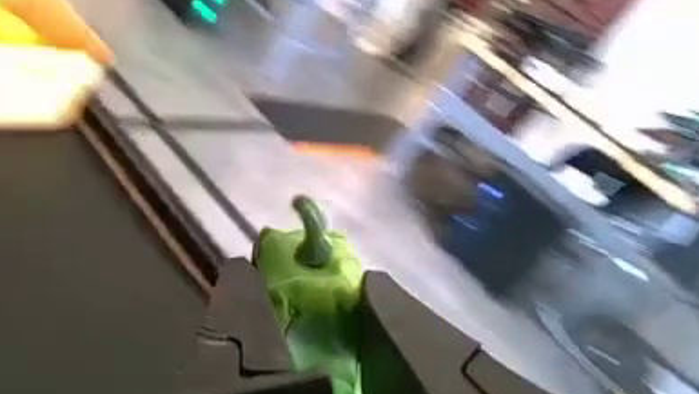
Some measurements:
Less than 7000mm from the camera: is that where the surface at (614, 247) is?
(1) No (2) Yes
2

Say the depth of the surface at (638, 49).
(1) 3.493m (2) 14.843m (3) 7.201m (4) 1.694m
1

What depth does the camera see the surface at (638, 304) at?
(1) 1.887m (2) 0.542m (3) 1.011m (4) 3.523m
4

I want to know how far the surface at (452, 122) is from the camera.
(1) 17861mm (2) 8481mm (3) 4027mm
3

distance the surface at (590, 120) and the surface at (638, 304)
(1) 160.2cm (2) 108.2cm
2

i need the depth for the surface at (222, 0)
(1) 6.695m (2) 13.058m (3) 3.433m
3

